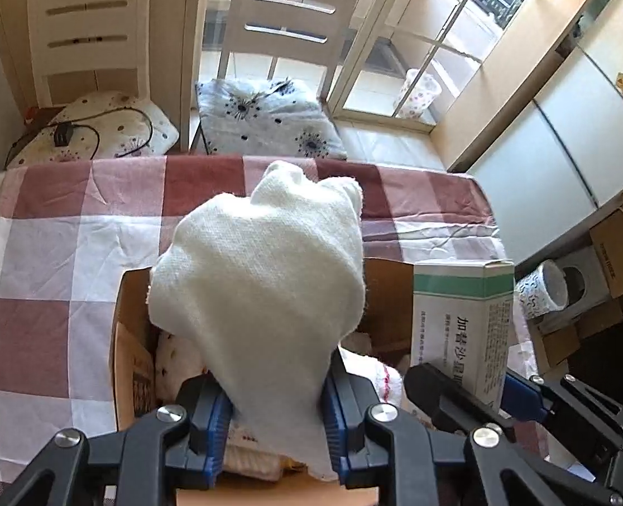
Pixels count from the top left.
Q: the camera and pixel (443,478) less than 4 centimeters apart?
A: No
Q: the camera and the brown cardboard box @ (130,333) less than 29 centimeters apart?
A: Yes
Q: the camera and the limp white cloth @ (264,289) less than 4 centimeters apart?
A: No
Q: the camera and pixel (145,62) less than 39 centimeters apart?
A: No
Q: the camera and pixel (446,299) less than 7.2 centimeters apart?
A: No
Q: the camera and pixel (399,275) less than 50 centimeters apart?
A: Yes
